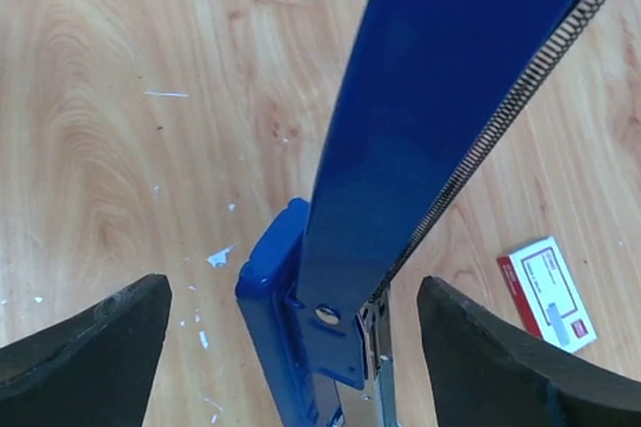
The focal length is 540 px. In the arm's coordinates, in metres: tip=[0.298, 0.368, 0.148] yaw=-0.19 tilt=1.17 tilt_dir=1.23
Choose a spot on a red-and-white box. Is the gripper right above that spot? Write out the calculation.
Red-and-white box: pixel (536, 274)
Where the gripper would land: (291, 292)
Offset right in the picture ≈ 0.192 m
Offset up in the picture ≈ 0.037 m
Picture right, in the arm's axes = (cos(yaw), sin(yaw)) = (cos(-0.19), sin(-0.19)) = (0.982, -0.189)
Picture up, in the arm's axes = (-sin(yaw), cos(yaw)) = (0.189, 0.982)
Move = offset right × picture right + offset up × picture up = 0.192 × (0.982, -0.189) + 0.037 × (0.189, 0.982) = (0.196, 0.000) m
New position = tip + move = (0.298, 0.368) + (0.196, 0.000) = (0.494, 0.368) m
Distance to move = √(0.196² + 0.000²) = 0.196 m
Lined up (within 0.02 m)? 0.196 ≥ 0.02, so no
